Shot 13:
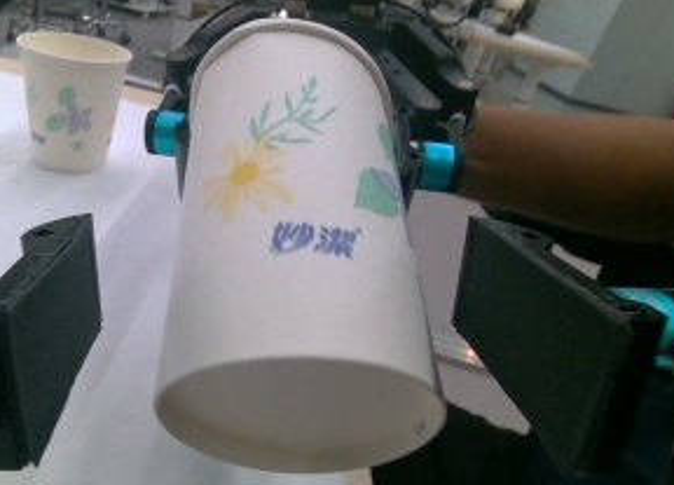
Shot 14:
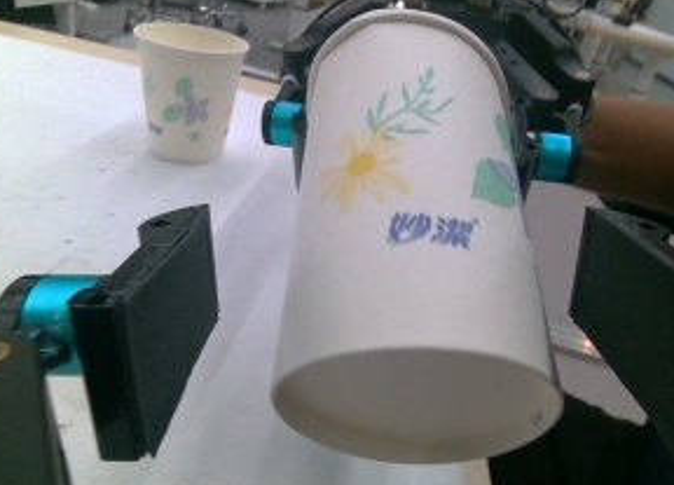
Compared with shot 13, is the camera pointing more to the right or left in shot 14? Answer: left
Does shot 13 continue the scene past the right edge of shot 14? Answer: yes
